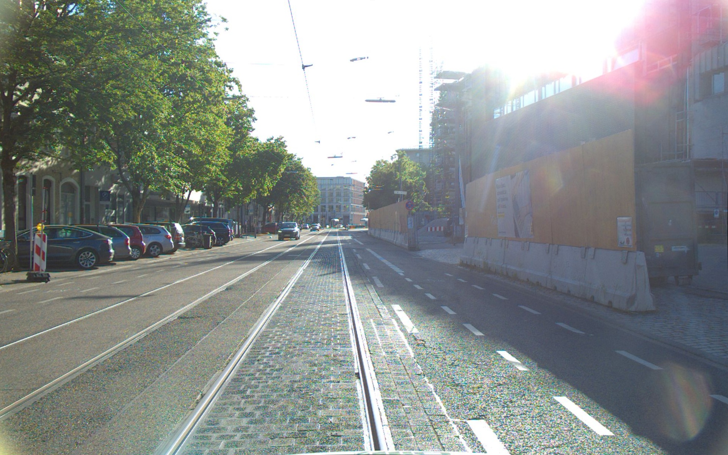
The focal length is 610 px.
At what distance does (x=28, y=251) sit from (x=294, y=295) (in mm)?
12654

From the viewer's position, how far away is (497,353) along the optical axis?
7.18 meters

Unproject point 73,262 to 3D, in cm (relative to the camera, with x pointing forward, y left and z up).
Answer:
(2132, 1031, -130)

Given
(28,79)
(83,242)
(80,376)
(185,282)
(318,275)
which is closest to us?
(80,376)

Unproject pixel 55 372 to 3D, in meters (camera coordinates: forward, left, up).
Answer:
(6.34, 3.26, -1.47)

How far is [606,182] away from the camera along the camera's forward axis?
11636mm

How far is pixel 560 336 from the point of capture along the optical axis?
26.8 feet

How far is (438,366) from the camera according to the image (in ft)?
21.4

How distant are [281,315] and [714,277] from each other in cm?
1027

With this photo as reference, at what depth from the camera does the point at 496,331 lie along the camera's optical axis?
336 inches

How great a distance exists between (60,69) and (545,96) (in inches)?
1885

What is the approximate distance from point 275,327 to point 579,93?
161 ft

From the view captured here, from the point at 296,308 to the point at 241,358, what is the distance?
13.1 feet

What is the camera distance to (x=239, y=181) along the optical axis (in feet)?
185

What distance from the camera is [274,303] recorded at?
38.4 feet

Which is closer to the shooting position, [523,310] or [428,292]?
[523,310]

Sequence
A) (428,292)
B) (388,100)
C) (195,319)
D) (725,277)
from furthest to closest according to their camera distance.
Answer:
(388,100), (725,277), (428,292), (195,319)

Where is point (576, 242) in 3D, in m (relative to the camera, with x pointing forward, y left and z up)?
(13.26, -4.48, -0.37)

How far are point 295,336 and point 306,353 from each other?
4.01 ft

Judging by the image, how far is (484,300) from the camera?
11.9 meters

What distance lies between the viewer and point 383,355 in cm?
692

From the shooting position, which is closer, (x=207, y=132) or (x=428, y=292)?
(x=428, y=292)
